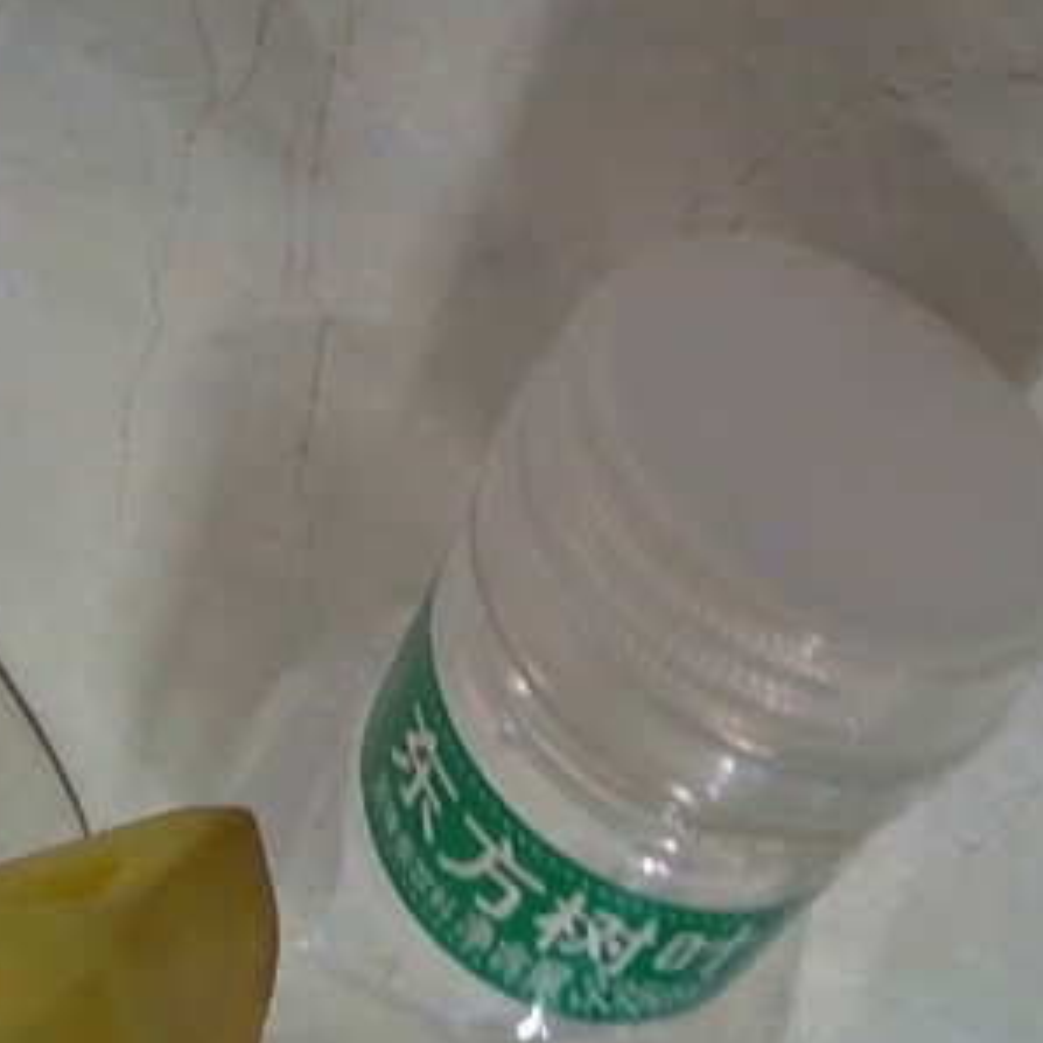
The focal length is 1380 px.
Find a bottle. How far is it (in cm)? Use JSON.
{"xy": [764, 572], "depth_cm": 8.2}
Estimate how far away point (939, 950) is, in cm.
15.6
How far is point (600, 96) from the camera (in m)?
0.108
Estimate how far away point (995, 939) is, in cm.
15.1
